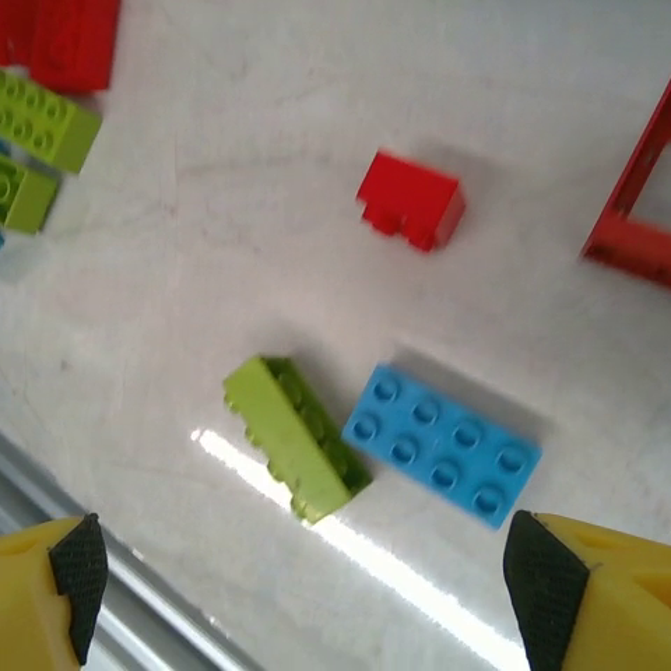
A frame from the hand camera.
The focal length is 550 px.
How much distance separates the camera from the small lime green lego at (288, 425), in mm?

From the lens, the small lime green lego at (288, 425) is about 201mm away.

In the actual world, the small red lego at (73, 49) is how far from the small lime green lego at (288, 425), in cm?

The real-world distance between the small red lego at (73, 49) and the small lime green lego at (288, 425) is approximately 21.1cm.

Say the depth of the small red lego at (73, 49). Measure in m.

Along the camera's viewing axis, the small red lego at (73, 49) is 0.264m out.

